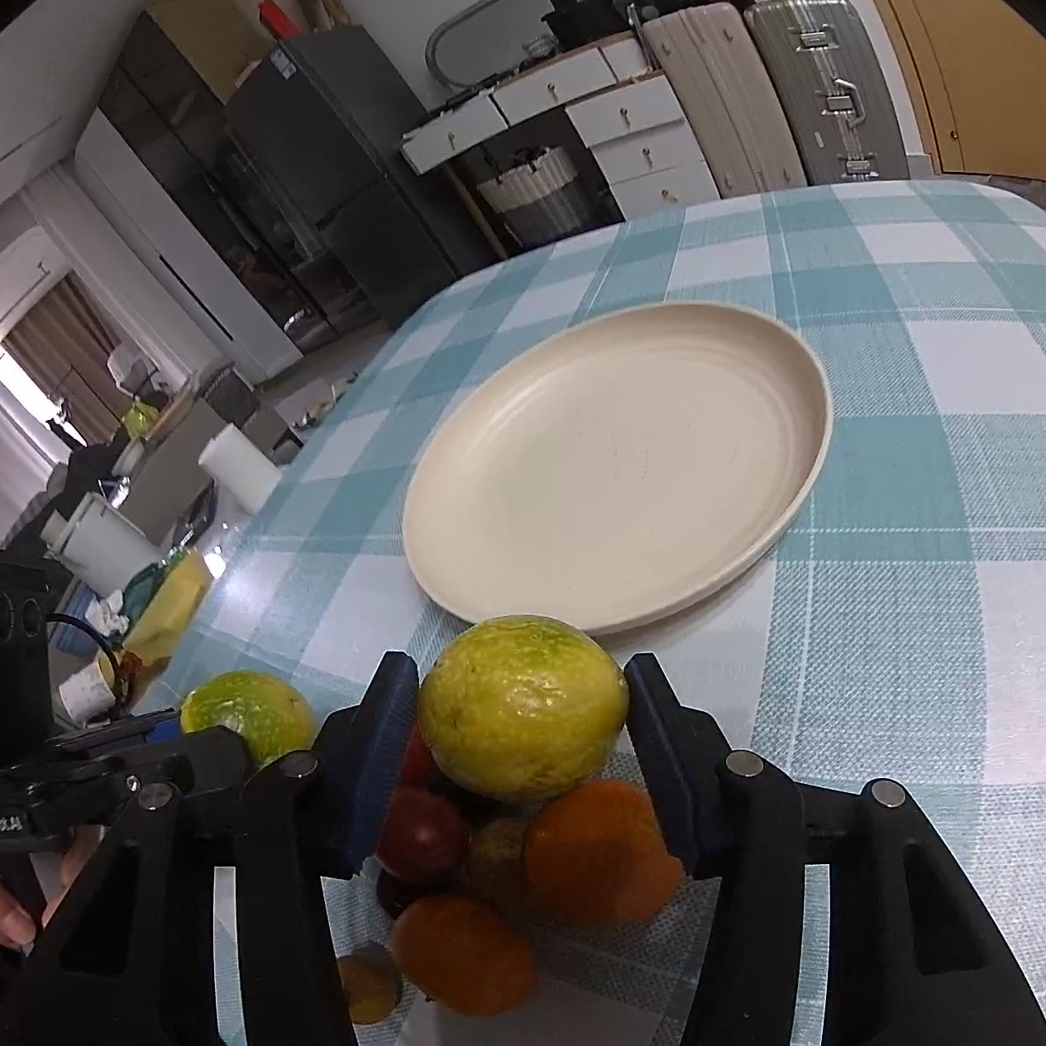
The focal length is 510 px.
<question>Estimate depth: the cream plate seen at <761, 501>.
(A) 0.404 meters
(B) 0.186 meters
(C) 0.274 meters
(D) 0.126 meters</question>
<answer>B</answer>
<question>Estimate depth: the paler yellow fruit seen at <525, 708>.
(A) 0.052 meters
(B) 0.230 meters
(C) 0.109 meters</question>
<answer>C</answer>
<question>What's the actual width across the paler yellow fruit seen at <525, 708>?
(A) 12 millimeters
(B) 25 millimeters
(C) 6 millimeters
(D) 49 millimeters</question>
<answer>D</answer>
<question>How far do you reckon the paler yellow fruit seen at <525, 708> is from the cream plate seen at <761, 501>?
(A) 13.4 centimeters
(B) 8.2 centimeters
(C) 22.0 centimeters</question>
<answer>A</answer>
